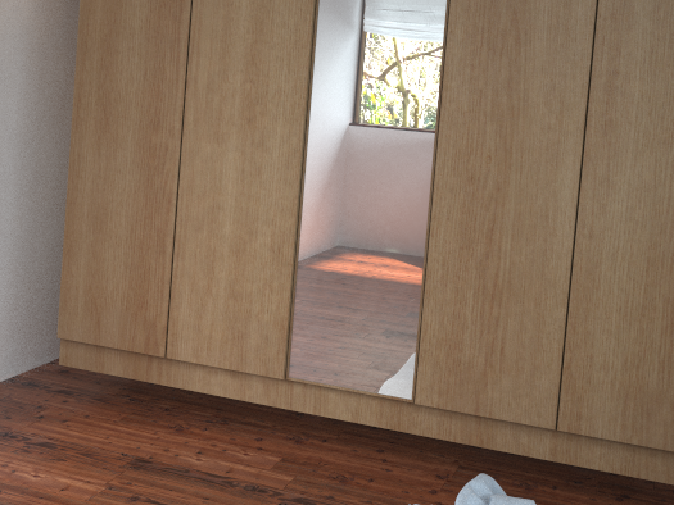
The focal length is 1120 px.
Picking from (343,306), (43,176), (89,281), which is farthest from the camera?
(43,176)

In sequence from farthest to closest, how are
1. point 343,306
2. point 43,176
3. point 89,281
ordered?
point 43,176 > point 89,281 > point 343,306

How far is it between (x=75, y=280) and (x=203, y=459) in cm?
84

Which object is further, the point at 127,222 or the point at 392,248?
the point at 127,222

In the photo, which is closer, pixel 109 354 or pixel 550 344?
pixel 550 344

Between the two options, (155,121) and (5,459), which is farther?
(155,121)

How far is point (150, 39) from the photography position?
3.80 m

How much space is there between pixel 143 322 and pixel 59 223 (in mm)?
781

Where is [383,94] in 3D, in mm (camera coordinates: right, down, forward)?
(148, -511, 3602)

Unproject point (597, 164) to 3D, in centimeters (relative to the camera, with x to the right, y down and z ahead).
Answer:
(77, -27, 343)

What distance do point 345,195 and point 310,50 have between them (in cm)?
49

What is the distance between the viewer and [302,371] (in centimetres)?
380

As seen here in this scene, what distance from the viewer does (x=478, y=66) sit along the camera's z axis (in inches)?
137

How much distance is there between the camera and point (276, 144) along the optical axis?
3.71 m

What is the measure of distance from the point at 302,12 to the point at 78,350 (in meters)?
1.48

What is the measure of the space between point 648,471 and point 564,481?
35 centimetres

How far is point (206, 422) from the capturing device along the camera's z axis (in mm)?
4007

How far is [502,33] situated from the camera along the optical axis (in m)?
3.46

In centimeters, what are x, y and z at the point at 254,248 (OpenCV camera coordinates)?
(-28, -2, 378)

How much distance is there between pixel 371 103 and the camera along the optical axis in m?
3.61

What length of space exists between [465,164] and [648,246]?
586 millimetres

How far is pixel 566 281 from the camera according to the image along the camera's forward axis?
3500 mm

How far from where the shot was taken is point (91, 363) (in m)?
4.05
